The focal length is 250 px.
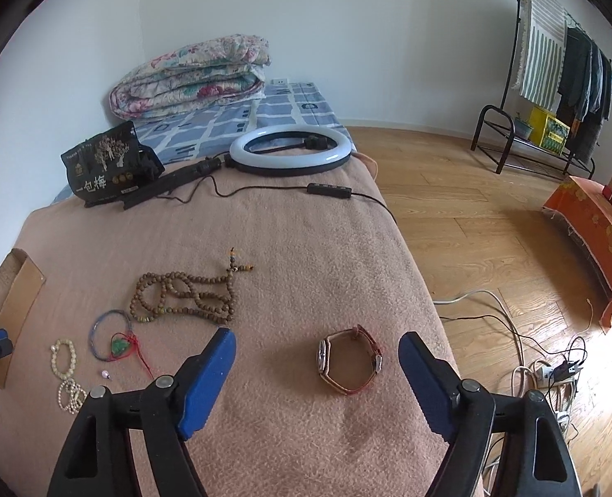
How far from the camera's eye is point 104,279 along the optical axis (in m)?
0.284

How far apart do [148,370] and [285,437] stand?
15.2 cm

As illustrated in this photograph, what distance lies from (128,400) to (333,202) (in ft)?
1.169

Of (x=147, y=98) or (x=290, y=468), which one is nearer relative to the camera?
(x=290, y=468)

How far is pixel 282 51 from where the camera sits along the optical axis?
1.160 metres

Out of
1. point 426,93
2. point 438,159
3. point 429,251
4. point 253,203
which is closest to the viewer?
point 253,203

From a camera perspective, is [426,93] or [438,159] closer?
[438,159]

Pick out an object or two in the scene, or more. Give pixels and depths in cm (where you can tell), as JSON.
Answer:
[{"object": "ring light", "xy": [290, 149]}, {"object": "black snack bag", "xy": [106, 162], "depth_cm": 36.9}, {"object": "watch", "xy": [349, 360], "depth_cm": 21.4}]

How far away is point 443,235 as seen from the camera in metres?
0.804

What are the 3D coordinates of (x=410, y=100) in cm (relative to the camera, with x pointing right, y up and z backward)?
(69.1, 100.9, -140.0)

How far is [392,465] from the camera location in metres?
0.141

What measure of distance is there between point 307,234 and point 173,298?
0.610ft

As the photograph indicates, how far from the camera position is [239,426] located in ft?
0.564

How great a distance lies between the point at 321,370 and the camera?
0.195m

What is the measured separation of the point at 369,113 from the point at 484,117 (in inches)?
33.49

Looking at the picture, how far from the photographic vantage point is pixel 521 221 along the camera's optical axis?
2.869ft

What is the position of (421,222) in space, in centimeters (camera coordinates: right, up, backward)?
(41.8, 10.0, -85.5)

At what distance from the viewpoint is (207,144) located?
1.999 ft
